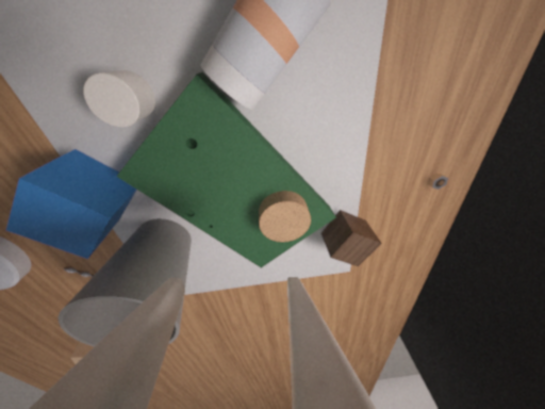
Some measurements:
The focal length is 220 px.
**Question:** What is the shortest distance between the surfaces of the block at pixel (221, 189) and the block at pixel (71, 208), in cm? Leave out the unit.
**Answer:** 0.8

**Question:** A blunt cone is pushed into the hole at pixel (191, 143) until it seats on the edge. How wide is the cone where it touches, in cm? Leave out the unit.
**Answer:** 1.0

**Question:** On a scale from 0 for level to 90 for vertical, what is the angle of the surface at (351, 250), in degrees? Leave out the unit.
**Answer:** 0

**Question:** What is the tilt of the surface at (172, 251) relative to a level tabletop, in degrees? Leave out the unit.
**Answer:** 83

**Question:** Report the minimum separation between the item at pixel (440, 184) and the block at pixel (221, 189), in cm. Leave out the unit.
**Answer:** 11.6

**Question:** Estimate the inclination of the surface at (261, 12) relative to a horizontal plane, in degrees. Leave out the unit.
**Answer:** 19

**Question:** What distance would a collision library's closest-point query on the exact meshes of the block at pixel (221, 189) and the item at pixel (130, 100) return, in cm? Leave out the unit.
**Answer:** 1.1

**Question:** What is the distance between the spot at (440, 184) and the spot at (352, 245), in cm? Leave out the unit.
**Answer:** 12.5

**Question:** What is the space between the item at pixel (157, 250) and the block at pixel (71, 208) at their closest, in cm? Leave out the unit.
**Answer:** 1.4

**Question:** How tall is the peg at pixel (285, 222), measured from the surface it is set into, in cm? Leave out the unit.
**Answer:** 2.0

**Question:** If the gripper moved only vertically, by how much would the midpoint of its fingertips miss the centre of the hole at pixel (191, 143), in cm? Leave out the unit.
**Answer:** 6.3

